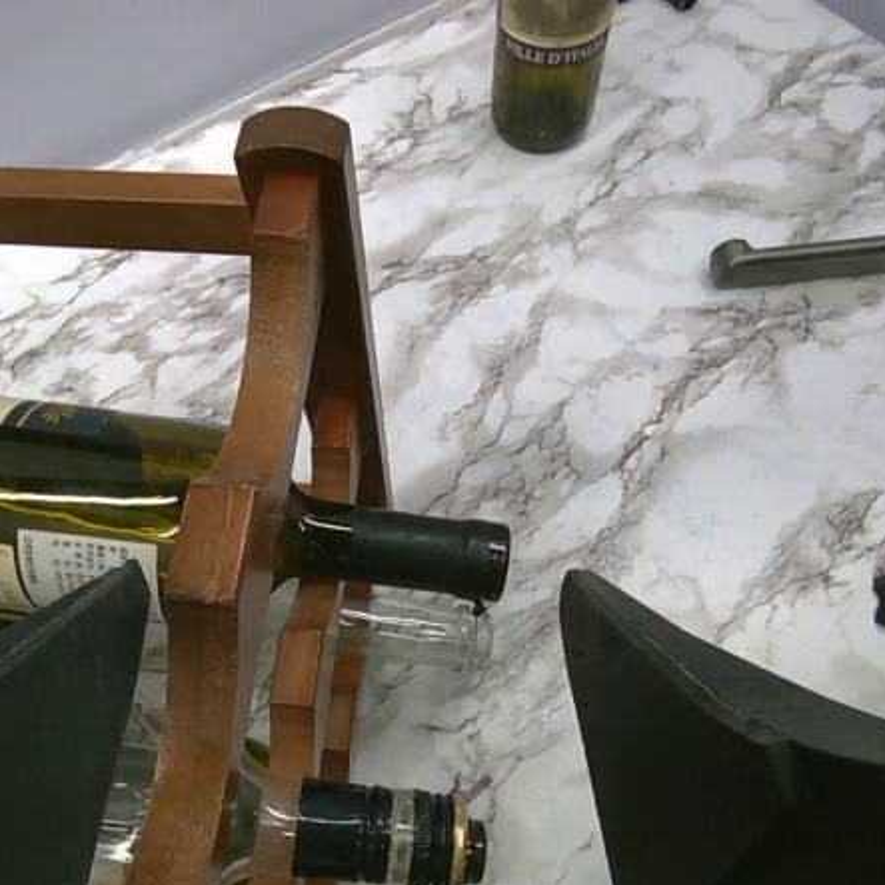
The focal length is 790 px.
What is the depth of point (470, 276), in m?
0.519
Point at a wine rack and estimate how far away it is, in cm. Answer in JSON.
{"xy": [286, 214], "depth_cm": 20.1}
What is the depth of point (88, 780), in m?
0.120
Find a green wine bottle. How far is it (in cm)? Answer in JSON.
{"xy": [552, 40], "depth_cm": 48.2}
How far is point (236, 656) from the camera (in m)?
0.164
